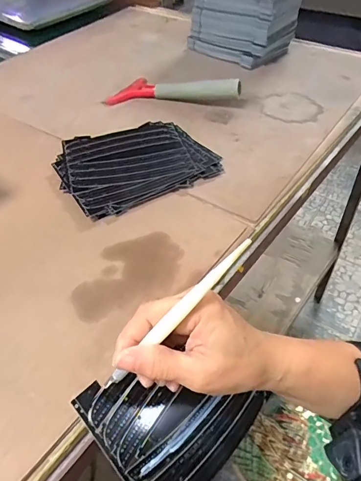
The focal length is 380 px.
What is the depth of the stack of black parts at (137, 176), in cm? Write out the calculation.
Edges: (60, 189), (199, 143)
Physical span parallel to the image plane ≈ 19.5 cm
Span in the image = √((199 - 60)² + (189 - 143)²) = 146 px
Depth = focal length × physical span / span in the image = 380 × 19.5 / 146 = 50.8 cm
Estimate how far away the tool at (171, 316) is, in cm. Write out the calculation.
Edges: (250, 238), (106, 388)
Physical span parallel to the image plane ≈ 13.5 cm
Span in the image = √((250 - 106)² + (388 - 238)²) = 208 px
Depth = focal length × physical span / span in the image = 380 × 13.5 / 208 = 24.7 cm
